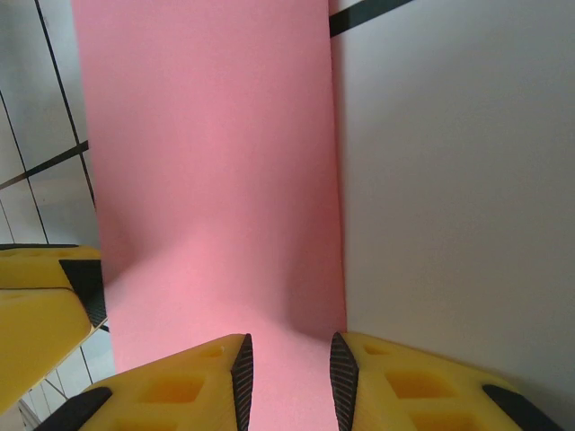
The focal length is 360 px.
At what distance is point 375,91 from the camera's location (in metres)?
0.069

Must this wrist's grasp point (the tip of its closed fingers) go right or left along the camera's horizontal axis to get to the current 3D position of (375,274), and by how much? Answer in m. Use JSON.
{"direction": "right", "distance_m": 0.018}

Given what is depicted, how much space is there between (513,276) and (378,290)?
2.7 centimetres

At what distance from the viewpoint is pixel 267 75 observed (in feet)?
0.278

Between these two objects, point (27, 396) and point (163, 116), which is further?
point (27, 396)

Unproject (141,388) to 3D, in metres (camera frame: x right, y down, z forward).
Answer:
(-0.027, 0.031, 0.065)

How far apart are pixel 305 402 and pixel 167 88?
0.105 metres

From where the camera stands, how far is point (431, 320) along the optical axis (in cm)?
7.4

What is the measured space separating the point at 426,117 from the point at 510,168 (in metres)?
0.017

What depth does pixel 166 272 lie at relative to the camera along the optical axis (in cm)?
13.9

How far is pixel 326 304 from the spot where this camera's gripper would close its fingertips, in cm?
1.5

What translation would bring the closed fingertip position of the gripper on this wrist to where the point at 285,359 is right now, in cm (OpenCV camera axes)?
(-0.3, 0.7, 1.1)

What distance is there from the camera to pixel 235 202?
0.103 m

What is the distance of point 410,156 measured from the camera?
6.8 cm

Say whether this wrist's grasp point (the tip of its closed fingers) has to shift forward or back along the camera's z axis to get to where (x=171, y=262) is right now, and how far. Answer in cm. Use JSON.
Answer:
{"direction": "forward", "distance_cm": 4.2}

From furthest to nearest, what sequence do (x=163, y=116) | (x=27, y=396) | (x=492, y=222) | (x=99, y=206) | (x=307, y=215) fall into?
(x=27, y=396) > (x=99, y=206) > (x=163, y=116) > (x=307, y=215) > (x=492, y=222)

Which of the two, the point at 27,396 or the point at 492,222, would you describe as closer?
the point at 492,222

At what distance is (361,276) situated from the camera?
83 millimetres

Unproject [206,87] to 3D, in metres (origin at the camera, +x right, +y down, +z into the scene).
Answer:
(-0.023, -0.037, 0.099)

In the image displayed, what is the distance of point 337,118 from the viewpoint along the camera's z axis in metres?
0.076

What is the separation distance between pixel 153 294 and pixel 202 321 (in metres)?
0.033

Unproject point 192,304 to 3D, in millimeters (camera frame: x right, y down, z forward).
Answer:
(-35, 32, 132)

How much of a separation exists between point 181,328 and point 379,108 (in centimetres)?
11.3

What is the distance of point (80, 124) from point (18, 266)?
68 mm

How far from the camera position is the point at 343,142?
0.077m

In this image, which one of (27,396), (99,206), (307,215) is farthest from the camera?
(27,396)

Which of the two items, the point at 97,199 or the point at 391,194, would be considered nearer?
the point at 391,194
